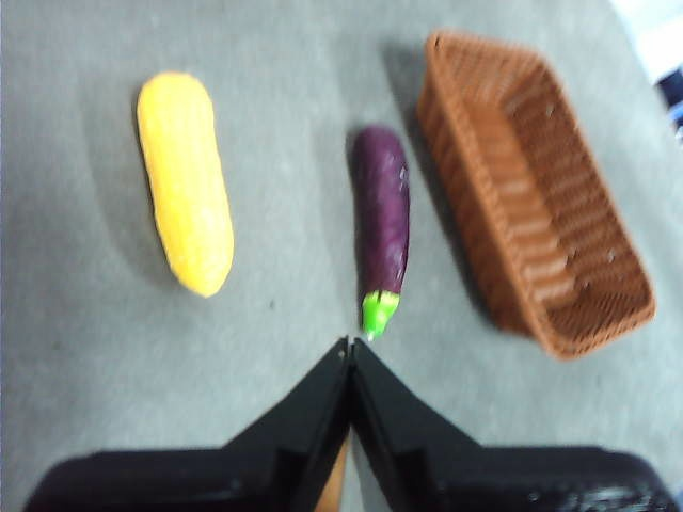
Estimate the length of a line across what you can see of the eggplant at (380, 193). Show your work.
Physical size ≈ 15.1 cm
Opposite edges: (376, 125), (389, 320)
Size in pixels = √((389 − 376)² + (320 − 125)²) = 195 px
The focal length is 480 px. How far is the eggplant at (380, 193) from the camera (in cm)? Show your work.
Depth = focal length × physical size ÷ size in pixels = 480 × 15.1 ÷ 195 = 37.2 cm
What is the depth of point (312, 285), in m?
0.33
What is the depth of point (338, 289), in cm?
34.0
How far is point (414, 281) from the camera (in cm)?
38.4
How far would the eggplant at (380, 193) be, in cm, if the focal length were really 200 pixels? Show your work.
Depth = focal length × physical size ÷ size in pixels = 200 × 15.1 ÷ 195 = 15.5 cm
